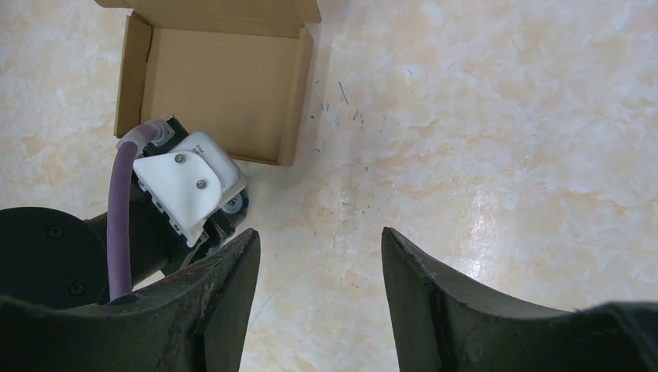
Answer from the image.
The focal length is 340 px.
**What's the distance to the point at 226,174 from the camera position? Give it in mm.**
197

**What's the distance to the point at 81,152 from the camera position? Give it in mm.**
415

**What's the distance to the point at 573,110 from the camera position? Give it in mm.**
288

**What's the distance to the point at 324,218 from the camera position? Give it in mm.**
344

